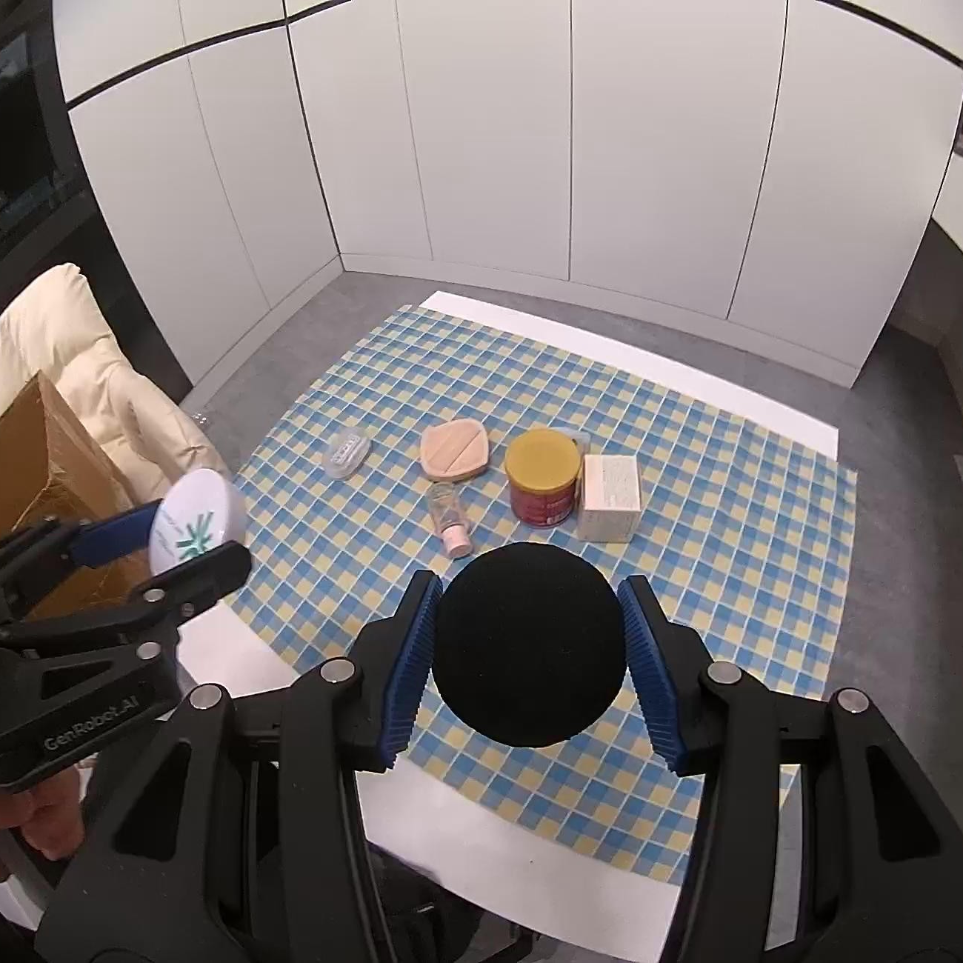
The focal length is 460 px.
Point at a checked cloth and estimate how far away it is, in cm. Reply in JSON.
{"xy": [731, 562], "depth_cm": 34.5}
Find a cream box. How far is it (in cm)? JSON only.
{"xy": [609, 498], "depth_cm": 32.8}
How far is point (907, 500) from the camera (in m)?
0.874
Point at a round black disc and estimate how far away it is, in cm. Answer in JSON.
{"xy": [530, 644], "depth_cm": 11.0}
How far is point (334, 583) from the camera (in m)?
0.346
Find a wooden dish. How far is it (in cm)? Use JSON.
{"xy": [454, 450], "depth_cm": 40.1}
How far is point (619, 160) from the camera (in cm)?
90.6
